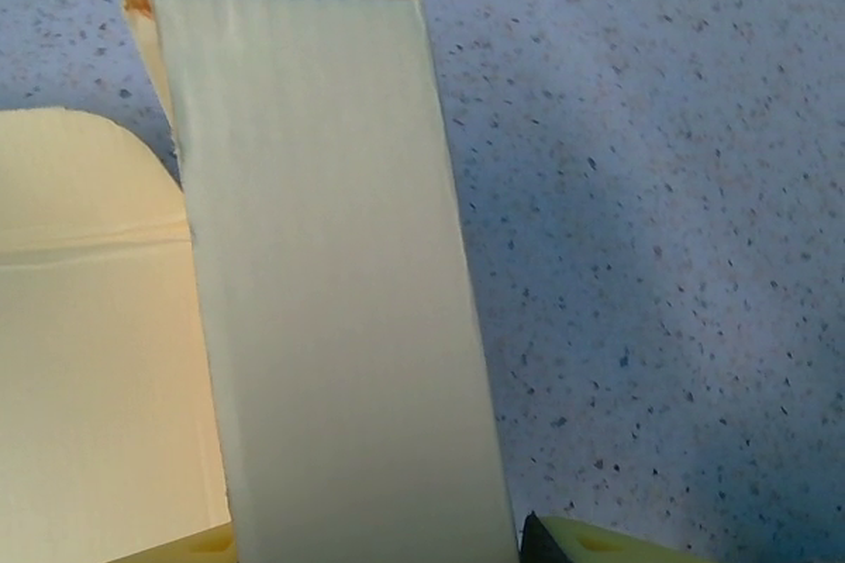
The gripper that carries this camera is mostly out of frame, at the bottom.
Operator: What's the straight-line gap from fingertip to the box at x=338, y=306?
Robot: The separation between the fingertips and the box at x=338, y=306 measures 4.5 cm.
